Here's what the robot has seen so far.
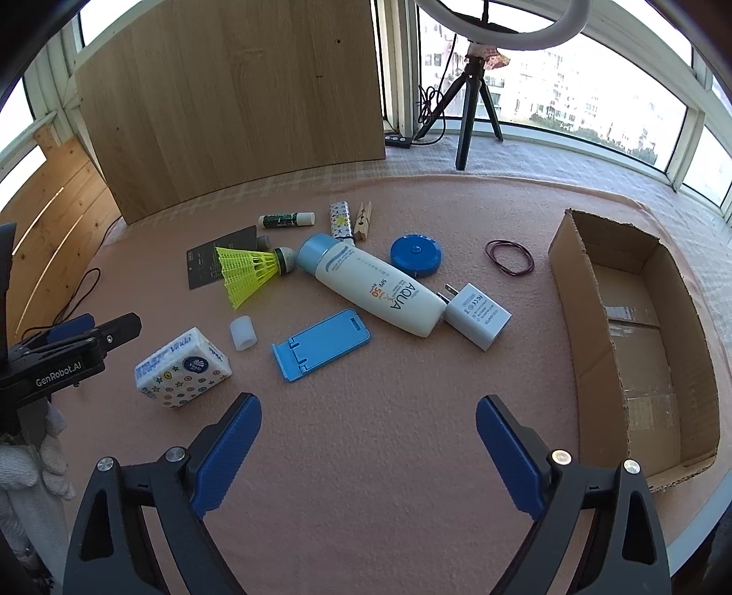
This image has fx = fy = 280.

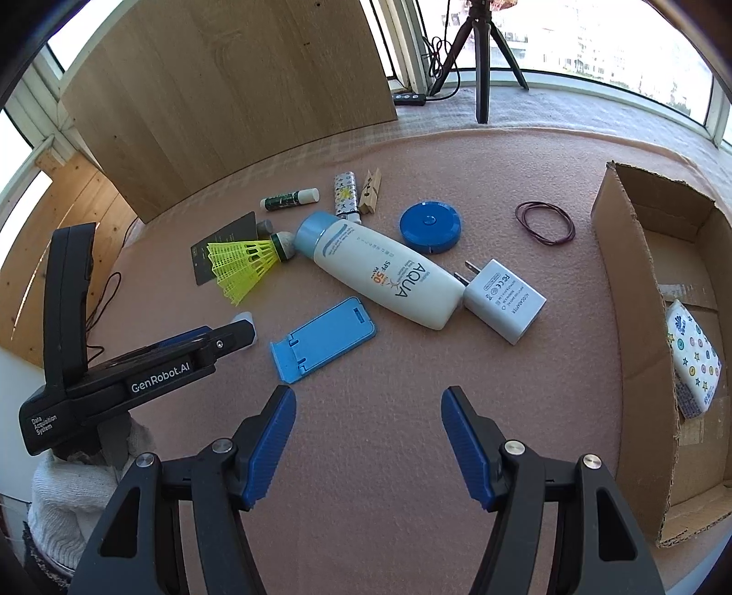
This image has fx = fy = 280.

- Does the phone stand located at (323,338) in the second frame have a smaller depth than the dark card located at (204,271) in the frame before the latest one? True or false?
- true
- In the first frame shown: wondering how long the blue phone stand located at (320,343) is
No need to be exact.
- 8 cm
